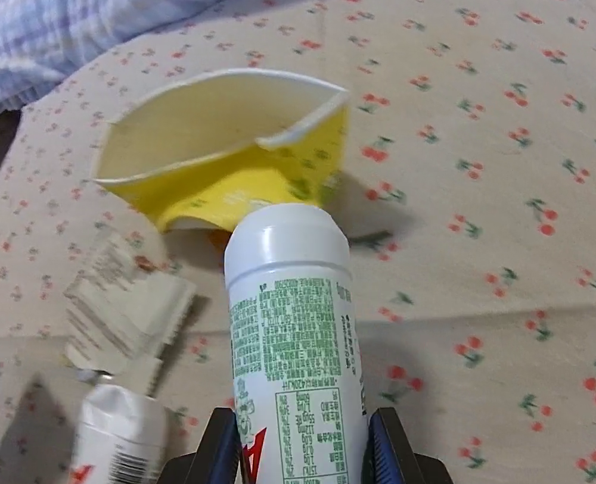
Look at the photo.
Which is the more faraway one, pixel (x=245, y=80) or pixel (x=372, y=7)?
=> pixel (x=372, y=7)
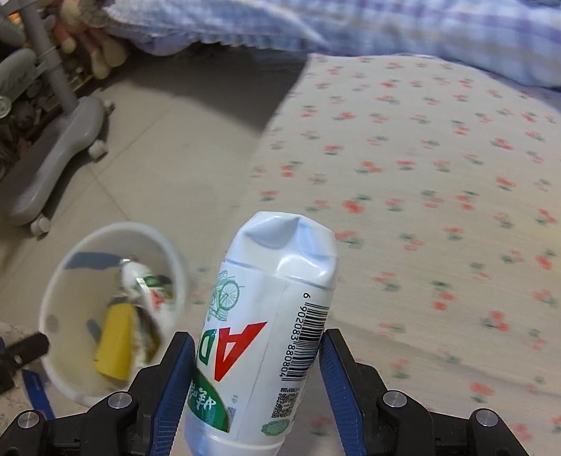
Which is the more faraway one, pixel (x=186, y=197) or pixel (x=435, y=339)?
=> pixel (x=186, y=197)
